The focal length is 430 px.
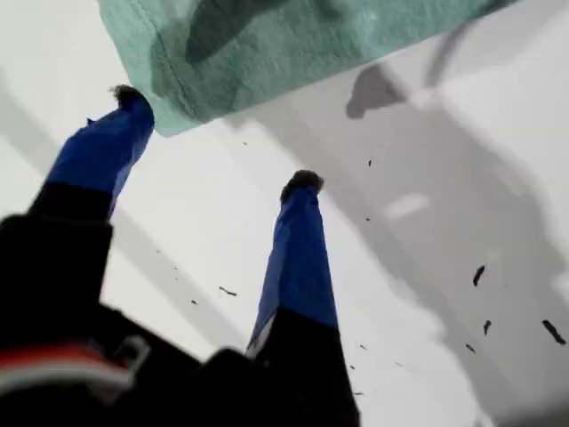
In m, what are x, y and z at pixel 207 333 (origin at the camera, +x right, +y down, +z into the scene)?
(-0.043, 0.070, 0.257)

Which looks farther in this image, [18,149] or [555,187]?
[18,149]

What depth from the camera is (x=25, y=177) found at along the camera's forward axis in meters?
0.22

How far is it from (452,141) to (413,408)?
0.16 meters

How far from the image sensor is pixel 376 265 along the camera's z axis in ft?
0.57

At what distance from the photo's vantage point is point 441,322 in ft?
0.60

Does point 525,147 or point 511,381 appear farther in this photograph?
point 511,381

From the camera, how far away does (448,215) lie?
0.15 meters

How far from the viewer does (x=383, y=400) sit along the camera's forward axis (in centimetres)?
23.7

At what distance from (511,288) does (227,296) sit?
0.427 ft

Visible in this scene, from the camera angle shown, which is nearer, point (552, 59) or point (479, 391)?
point (552, 59)

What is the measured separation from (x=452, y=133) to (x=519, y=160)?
21 mm

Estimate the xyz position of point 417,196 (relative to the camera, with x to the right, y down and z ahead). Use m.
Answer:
(0.045, -0.006, 0.146)

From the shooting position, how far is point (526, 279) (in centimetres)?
15.3

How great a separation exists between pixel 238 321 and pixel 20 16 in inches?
6.59

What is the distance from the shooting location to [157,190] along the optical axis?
0.19m

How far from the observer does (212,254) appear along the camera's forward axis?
206mm

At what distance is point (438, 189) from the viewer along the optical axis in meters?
0.14

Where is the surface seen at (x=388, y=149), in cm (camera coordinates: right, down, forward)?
(3.4, -2.1, 13.9)

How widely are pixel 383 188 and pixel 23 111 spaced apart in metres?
0.15

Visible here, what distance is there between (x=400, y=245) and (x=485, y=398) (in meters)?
0.10
